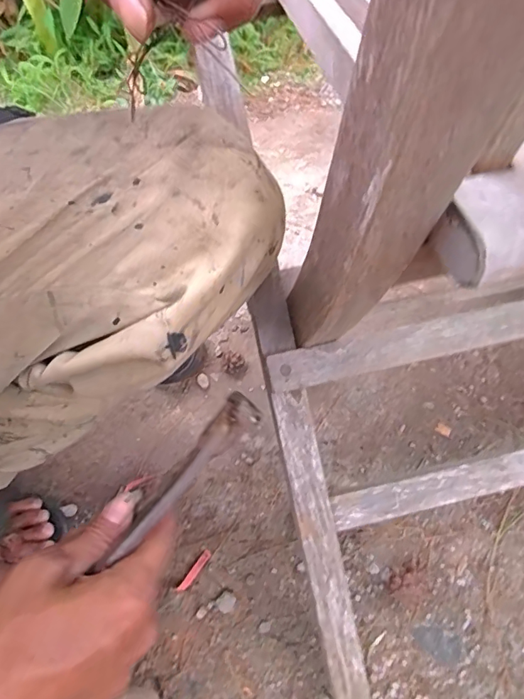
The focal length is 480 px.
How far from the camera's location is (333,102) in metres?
1.36

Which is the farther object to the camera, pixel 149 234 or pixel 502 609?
pixel 502 609

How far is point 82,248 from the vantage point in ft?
0.86

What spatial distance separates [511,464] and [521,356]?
0.29m

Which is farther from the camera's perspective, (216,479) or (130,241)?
(216,479)

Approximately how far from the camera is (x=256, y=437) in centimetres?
58.9

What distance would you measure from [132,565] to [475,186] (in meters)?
0.24

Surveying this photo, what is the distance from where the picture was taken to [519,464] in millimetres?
413

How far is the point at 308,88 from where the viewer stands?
1466mm

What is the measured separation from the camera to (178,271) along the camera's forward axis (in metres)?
0.28

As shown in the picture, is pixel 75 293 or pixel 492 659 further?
pixel 492 659

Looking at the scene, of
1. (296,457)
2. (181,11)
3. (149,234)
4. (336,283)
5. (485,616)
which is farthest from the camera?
(485,616)

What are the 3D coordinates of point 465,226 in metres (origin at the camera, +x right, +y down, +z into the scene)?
(0.074, -0.045, 0.175)

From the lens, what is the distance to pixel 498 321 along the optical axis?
1.255 ft

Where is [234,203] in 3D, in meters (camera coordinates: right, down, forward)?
(-0.015, -0.081, 0.266)

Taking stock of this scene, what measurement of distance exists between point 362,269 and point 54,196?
171 mm

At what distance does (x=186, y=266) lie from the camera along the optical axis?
27.6 cm

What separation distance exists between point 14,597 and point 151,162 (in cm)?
22.9

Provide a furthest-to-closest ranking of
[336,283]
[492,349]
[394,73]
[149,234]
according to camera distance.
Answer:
1. [492,349]
2. [149,234]
3. [336,283]
4. [394,73]

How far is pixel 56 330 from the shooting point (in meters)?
0.28

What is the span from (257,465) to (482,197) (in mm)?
444

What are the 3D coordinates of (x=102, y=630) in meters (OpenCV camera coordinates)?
(-0.077, 0.135, 0.230)

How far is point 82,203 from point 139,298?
58 mm
